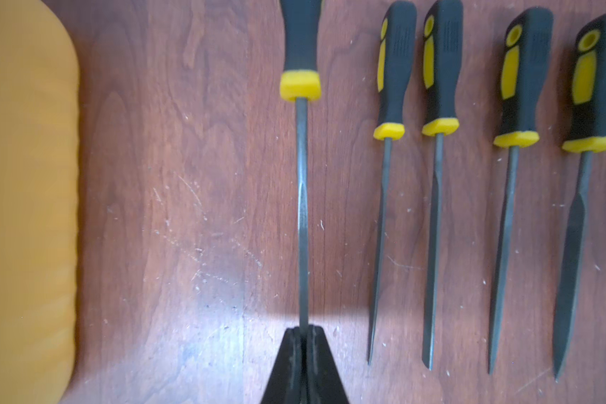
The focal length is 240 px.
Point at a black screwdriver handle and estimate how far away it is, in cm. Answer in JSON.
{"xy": [397, 34], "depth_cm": 12.0}
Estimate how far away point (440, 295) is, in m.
0.134
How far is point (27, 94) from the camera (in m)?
0.100
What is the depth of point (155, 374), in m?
0.135
